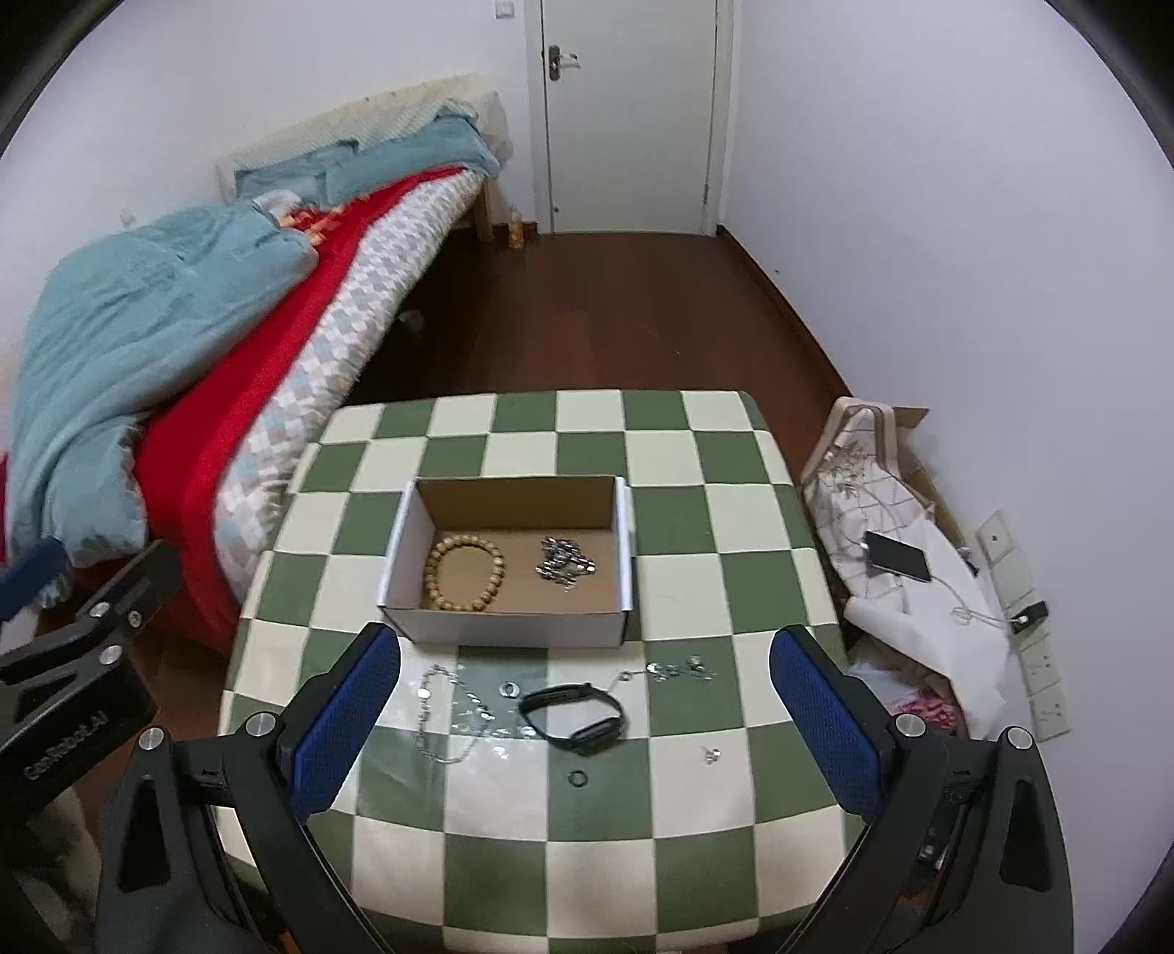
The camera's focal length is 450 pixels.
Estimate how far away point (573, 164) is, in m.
1.76
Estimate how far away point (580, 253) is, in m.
1.89
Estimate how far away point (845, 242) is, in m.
1.00
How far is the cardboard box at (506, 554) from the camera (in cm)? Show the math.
Physical size ~ 13.7 cm
Endpoints: (506, 478), (506, 646)
Size in the image = 646 - 478 = 168 px
Distance = focal length * physical size / size in the image = 450 * 13.7 / 168 = 36.7 cm
